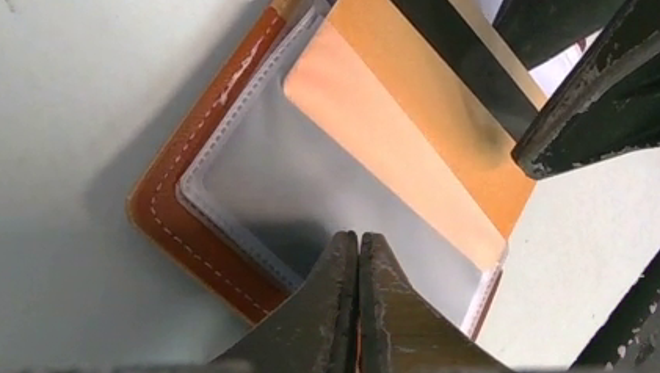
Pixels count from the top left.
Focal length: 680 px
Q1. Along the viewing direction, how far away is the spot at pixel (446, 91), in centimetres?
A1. About 18.0 cm

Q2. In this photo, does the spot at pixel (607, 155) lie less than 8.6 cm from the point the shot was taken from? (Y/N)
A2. N

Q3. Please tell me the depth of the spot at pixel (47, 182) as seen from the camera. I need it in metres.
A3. About 0.122 m

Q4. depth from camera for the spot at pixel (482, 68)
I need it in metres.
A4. About 0.188 m

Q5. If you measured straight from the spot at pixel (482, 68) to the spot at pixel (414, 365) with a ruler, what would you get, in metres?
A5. About 0.127 m

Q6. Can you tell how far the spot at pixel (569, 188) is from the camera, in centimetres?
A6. About 24.3 cm

